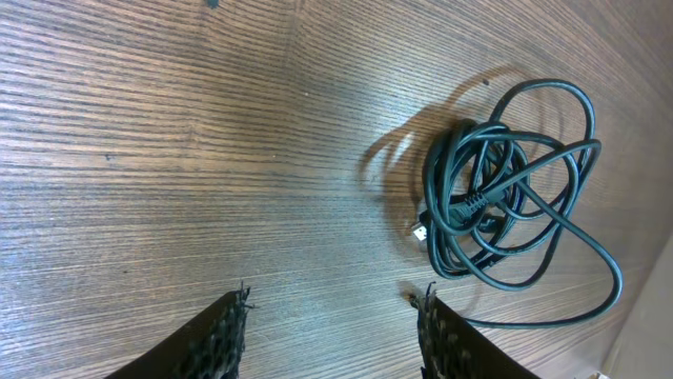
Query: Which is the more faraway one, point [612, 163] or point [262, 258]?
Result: The farther one is point [612, 163].
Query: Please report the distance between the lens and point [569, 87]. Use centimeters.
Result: The depth is 25.6 centimeters.
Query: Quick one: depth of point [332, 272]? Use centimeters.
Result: I'd estimate 20.8 centimeters.
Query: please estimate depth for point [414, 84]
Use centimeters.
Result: Looks like 19.4 centimeters.
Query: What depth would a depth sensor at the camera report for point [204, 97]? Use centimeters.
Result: Close to 13.7 centimeters.
